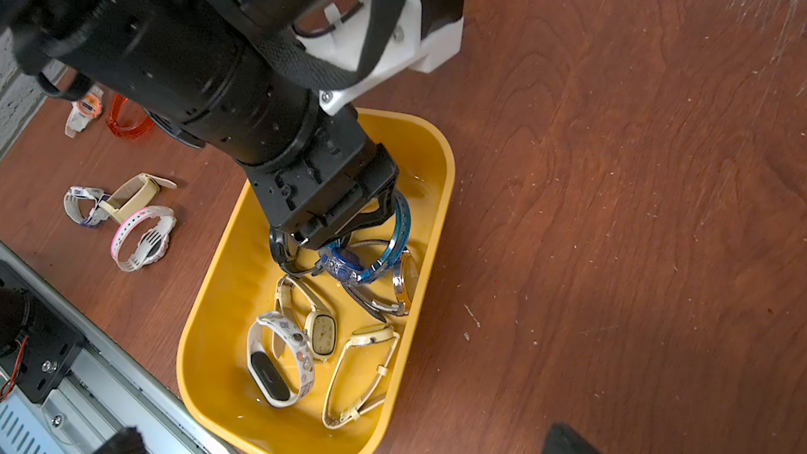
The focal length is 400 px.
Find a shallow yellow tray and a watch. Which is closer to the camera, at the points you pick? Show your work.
Shallow yellow tray: pixel (288, 438), depth ≈ 27.9 cm
Watch: pixel (272, 384), depth ≈ 30.7 cm
Comparison: 27.9 < 30.7
Closer to the camera: shallow yellow tray
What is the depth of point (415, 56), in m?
0.175
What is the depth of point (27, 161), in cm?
53.6
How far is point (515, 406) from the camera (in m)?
0.275
